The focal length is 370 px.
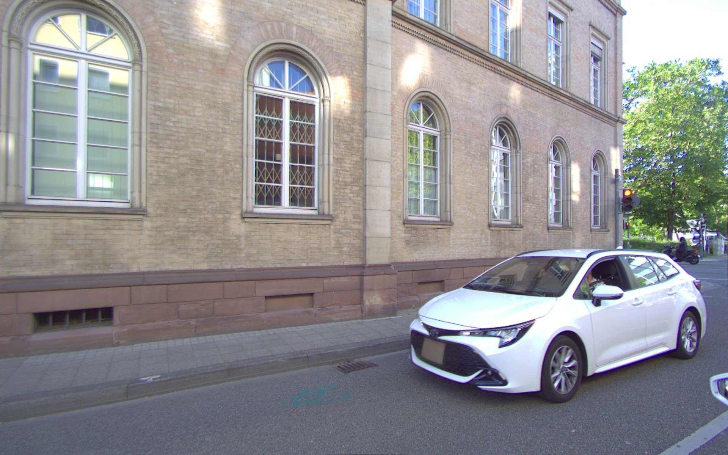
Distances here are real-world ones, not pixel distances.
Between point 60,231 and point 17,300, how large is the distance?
92cm

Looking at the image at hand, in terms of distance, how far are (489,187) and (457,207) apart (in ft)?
6.37

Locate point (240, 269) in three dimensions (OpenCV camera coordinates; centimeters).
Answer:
(-200, 59, 589)

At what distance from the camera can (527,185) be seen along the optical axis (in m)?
10.8

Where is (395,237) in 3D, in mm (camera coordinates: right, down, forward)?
(594, 149, 7743)

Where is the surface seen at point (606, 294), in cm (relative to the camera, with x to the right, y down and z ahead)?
(262, 67, 408)

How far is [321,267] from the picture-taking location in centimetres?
656

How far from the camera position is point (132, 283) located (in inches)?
202

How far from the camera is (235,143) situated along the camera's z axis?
5.91 m

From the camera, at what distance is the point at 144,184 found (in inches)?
210

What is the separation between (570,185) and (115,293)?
12.8 meters

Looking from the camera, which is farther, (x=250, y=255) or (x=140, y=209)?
(x=250, y=255)

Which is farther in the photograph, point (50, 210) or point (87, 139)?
point (87, 139)

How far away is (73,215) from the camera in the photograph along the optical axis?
4.91m

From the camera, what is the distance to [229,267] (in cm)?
579

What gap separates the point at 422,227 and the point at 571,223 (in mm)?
7113

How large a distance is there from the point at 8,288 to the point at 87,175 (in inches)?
69.8

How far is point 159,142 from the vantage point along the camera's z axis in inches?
213

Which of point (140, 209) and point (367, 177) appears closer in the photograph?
point (140, 209)

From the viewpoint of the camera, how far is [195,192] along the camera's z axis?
5632 mm

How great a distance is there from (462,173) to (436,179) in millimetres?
732
